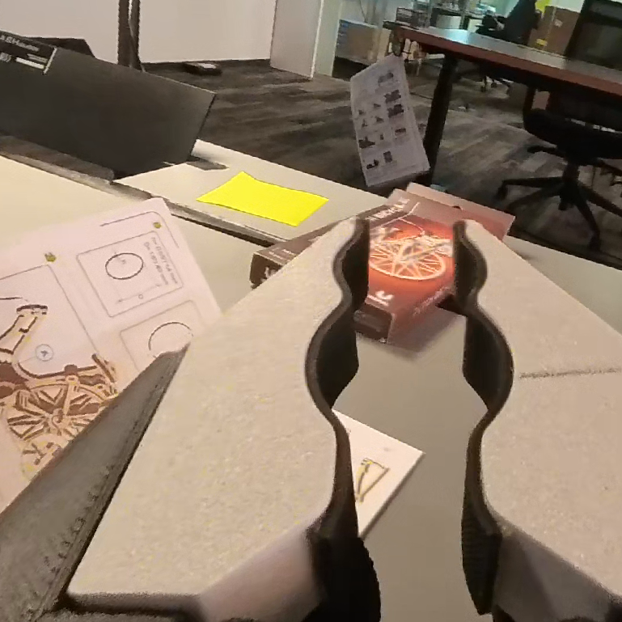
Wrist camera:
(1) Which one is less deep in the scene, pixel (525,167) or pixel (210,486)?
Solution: Pixel (210,486) is the nearer one.
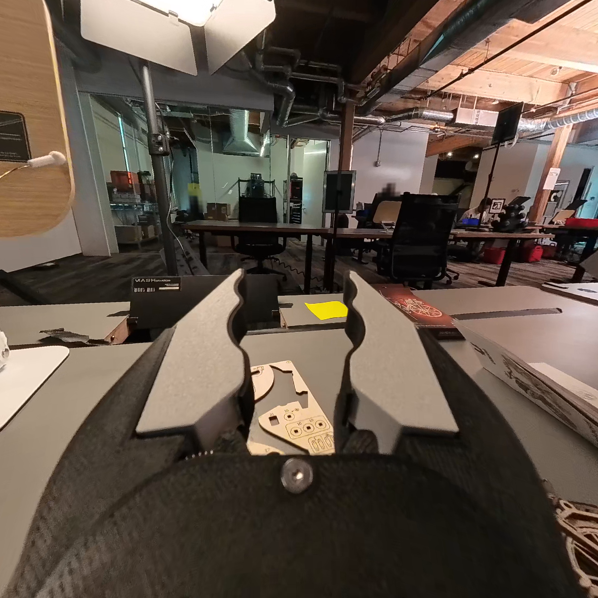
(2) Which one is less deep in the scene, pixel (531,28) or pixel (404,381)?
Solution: Pixel (404,381) is the nearer one.
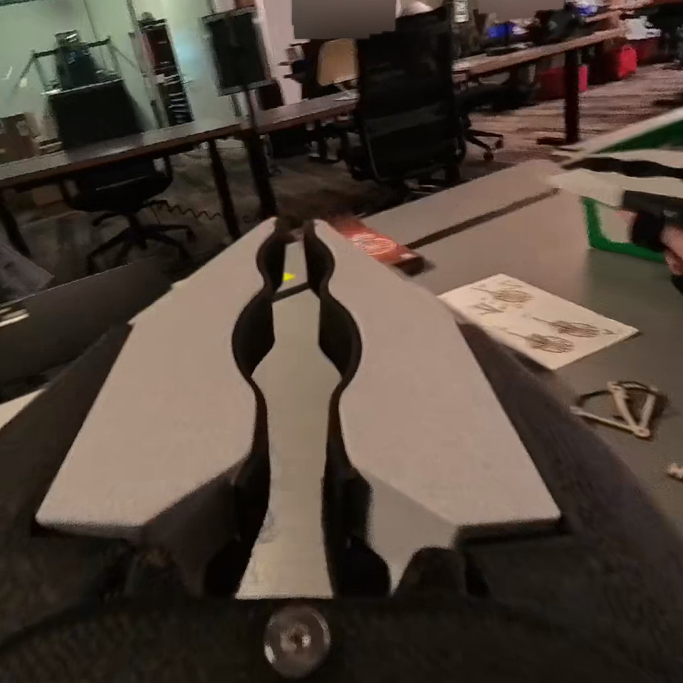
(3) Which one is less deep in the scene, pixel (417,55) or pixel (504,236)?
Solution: Pixel (504,236) is the nearer one.
